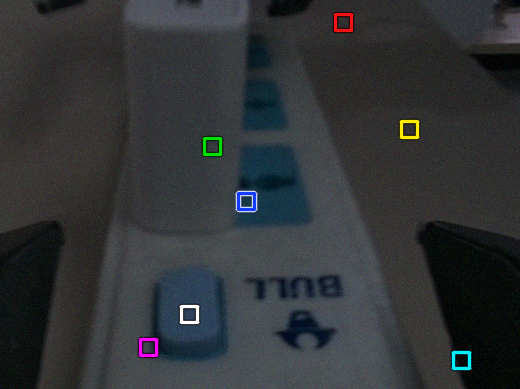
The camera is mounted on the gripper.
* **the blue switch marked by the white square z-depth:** 105 mm.
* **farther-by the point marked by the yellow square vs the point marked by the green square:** 108 mm.
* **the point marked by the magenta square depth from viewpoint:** 102 mm.
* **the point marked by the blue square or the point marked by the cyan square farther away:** The point marked by the blue square.
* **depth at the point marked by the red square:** 308 mm.
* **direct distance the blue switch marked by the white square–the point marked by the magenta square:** 10 mm.
